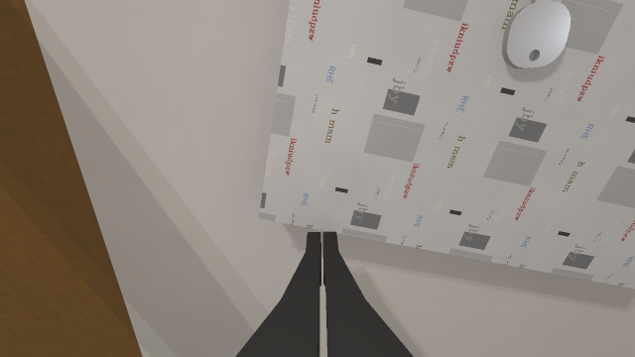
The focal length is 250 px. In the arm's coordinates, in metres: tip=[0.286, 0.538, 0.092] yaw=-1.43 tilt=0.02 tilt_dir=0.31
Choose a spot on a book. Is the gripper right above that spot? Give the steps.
Book: at (458, 133)
Going straight down, the gripper lands at: (321, 217)
Error right in the image ≈ 0.060 m
Error up in the image ≈ 0.049 m
Image right, in the arm's axes = (cos(yaw), sin(yaw)) = (cos(-1.43), sin(-1.43)) = (0.140, -0.990)
Image up, in the arm's axes = (-sin(yaw), cos(yaw)) = (0.990, 0.140)
Move = error right × image right + error up × image up = 0.060 × (0.140, -0.990) + 0.049 × (0.990, 0.140) = (0.057, -0.053) m
New position = tip + move = (0.286, 0.538) + (0.057, -0.053) = (0.343, 0.485) m
Distance to move = √(0.057² + (-0.053)²) = 0.078 m
Lined up (within 0.02 m)? 0.078 ≥ 0.02, so no
